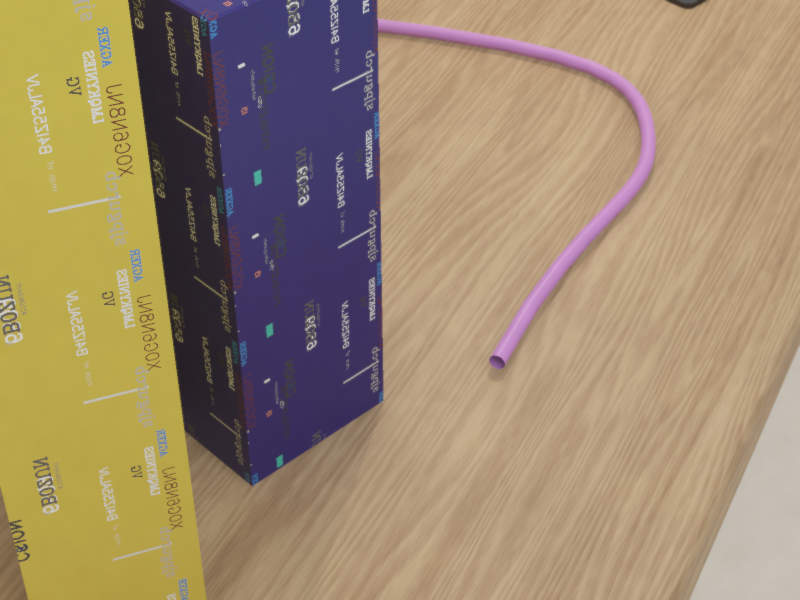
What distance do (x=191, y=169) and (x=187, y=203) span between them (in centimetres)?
1.6

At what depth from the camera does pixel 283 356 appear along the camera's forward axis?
54.4 cm

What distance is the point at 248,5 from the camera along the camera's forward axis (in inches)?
17.81

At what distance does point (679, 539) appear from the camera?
547mm

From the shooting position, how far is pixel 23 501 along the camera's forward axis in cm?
44.7

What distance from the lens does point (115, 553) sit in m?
0.473

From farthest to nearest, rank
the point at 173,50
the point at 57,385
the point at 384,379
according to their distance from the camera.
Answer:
the point at 384,379 > the point at 173,50 > the point at 57,385

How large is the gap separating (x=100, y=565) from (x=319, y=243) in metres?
0.132

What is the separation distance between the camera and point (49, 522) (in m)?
0.455

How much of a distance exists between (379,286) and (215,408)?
0.246 feet

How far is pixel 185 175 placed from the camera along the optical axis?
0.496 m

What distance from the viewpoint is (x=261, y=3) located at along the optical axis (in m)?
0.456

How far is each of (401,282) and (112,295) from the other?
0.260 m

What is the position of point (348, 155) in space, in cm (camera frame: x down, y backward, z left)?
(-4.9, -51.7, 1.7)

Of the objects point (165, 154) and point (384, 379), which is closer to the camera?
point (165, 154)

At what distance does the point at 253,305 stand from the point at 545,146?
0.871ft

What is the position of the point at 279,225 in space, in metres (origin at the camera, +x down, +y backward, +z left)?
(-0.025, -0.509, 0.040)

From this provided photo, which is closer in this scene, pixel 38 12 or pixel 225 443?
pixel 38 12

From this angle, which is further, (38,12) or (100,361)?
(100,361)

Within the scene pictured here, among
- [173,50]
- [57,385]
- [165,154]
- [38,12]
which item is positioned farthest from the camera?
[165,154]

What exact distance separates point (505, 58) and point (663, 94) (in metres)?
0.087

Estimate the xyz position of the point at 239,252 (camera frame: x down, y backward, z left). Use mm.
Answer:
(-16, -501, 53)

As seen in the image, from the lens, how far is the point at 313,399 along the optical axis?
0.569 meters
